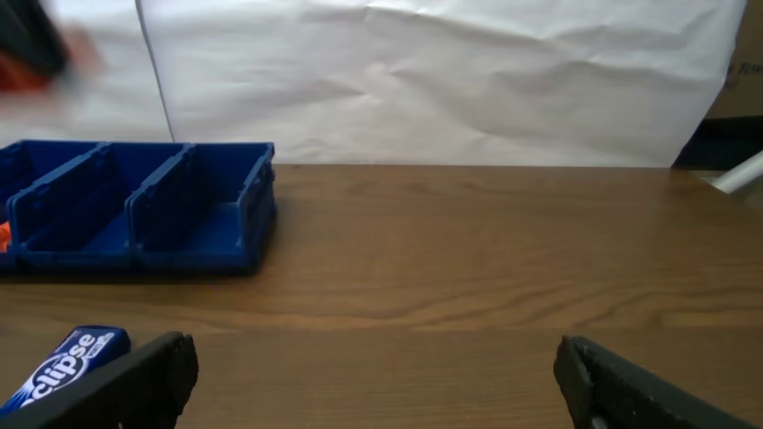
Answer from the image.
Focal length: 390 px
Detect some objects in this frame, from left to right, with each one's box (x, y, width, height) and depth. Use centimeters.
blue plastic bin: [0, 141, 98, 130]; 43.8 cm
white paper sheet: [0, 0, 170, 147]; 53.9 cm
blue plastic bin: [7, 143, 181, 126]; 39.2 cm
blue plastic bin: [130, 143, 145, 128]; 47.8 cm
white paper sheet: [145, 0, 599, 167]; 54.7 cm
white tube: [712, 151, 51, 42]; 72.1 cm

